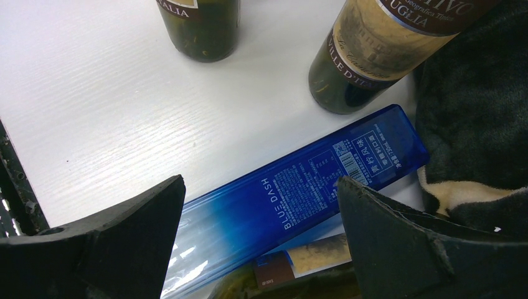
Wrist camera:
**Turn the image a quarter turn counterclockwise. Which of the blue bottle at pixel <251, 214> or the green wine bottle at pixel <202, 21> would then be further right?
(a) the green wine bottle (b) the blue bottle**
(b) the blue bottle

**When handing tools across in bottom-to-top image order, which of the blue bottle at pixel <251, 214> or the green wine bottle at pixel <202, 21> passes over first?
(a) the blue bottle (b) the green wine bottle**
(a) the blue bottle

